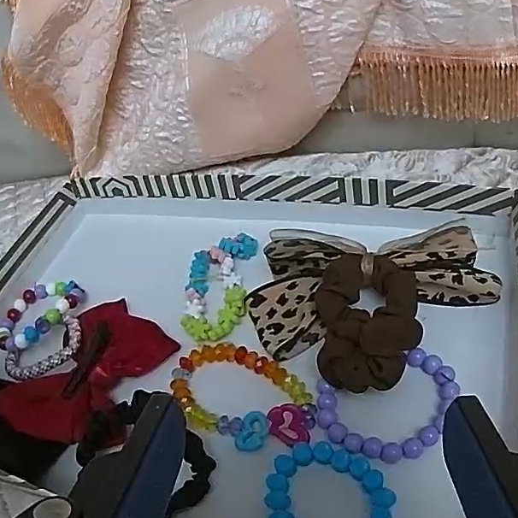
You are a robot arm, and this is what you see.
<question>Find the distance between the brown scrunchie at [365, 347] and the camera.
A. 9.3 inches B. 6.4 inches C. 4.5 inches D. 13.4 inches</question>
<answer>A.</answer>
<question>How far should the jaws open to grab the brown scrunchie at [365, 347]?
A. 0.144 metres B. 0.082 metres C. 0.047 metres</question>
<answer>C.</answer>
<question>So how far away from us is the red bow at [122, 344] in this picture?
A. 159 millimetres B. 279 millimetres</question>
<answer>B.</answer>
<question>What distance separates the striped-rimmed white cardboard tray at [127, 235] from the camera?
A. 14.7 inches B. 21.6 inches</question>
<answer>A.</answer>
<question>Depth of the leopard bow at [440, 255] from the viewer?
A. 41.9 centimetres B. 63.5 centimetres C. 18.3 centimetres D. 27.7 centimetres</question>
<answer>D.</answer>
